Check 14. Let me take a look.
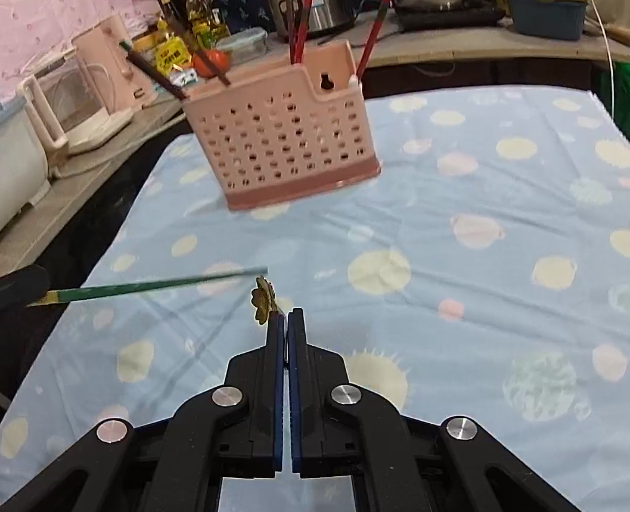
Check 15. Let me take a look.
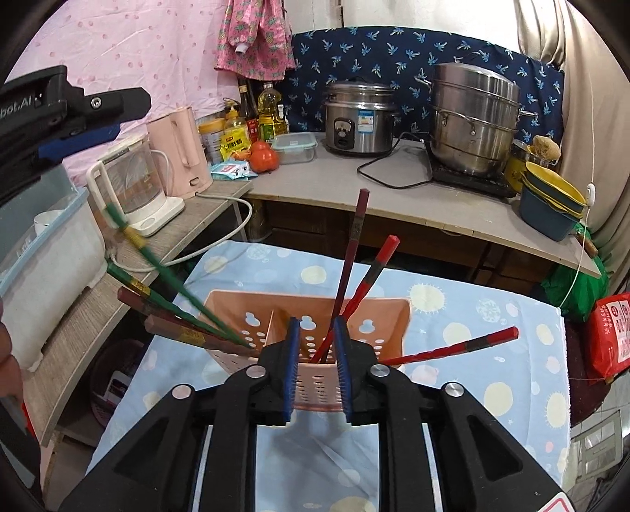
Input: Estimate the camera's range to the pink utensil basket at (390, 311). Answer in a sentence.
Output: I'd estimate 8.3 inches.
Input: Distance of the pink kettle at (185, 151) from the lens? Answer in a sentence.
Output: I'd estimate 18.8 inches.
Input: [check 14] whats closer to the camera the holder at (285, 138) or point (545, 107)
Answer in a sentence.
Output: The holder at (285, 138) sits closer.
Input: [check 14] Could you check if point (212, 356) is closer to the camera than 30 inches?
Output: Yes.
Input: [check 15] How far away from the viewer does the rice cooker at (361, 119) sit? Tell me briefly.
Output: Estimated at 25.8 inches.
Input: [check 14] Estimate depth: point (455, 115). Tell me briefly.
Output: 18.2 inches, roughly.
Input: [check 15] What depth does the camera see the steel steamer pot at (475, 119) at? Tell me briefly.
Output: Approximately 17.6 inches.
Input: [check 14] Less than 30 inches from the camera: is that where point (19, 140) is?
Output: Yes.
